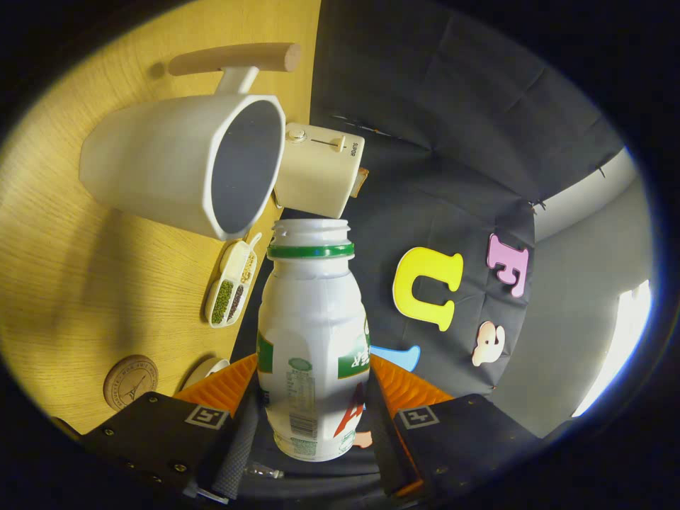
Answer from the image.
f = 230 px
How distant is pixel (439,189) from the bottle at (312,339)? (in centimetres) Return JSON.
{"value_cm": 93.0}
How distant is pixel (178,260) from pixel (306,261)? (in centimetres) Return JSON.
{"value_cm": 20.9}
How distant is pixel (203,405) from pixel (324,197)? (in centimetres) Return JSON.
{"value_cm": 42.4}
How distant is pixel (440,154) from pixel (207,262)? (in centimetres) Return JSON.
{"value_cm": 96.2}
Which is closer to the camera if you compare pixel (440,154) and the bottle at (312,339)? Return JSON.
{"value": "bottle at (312,339)"}
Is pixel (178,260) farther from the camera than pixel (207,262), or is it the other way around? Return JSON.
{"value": "pixel (207,262)"}
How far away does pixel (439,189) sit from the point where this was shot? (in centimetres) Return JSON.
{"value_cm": 84.6}
